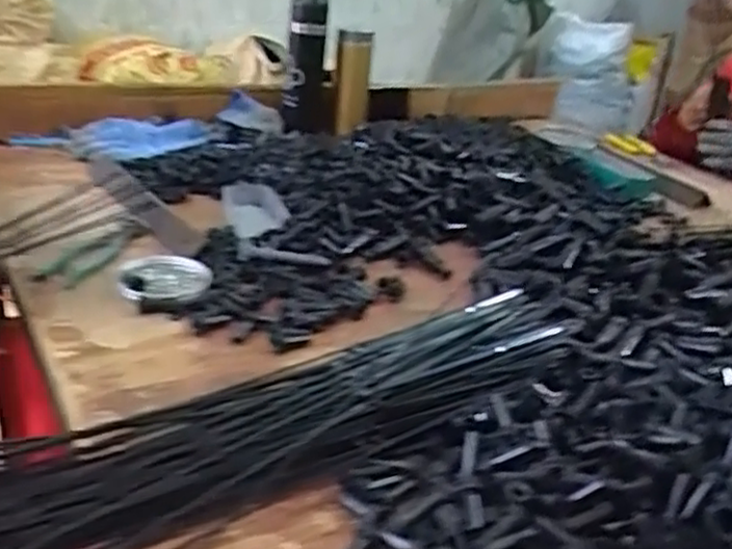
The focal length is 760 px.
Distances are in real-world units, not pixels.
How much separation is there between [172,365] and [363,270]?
0.838 ft

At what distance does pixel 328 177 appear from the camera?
99.6 cm

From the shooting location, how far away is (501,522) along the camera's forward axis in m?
0.490

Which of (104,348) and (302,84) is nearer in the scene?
(104,348)

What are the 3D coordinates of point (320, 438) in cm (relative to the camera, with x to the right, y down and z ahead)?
(-3.2, 11.7, 54.7)

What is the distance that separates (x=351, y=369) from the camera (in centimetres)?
60.2

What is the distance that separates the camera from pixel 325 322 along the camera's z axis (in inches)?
29.09

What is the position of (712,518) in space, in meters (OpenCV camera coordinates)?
(0.221, 0.156, 0.487)

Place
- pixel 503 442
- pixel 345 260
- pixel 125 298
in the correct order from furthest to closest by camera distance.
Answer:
pixel 345 260, pixel 125 298, pixel 503 442

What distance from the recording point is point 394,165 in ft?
3.477

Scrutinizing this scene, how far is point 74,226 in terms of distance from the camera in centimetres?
85.6

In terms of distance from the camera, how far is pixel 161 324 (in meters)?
0.716

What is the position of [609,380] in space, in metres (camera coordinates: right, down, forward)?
(0.188, 0.082, 0.589)

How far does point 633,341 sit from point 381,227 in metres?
0.331

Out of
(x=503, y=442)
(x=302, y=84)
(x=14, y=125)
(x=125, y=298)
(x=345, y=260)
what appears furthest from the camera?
(x=302, y=84)

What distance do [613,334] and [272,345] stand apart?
0.318 m

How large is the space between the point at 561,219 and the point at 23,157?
0.725 meters

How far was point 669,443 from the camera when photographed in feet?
1.766

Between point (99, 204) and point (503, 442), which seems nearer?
point (503, 442)

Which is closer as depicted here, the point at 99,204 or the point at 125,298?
the point at 125,298

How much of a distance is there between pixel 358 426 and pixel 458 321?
168 mm

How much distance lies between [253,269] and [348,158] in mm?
302

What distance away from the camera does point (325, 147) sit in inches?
41.67
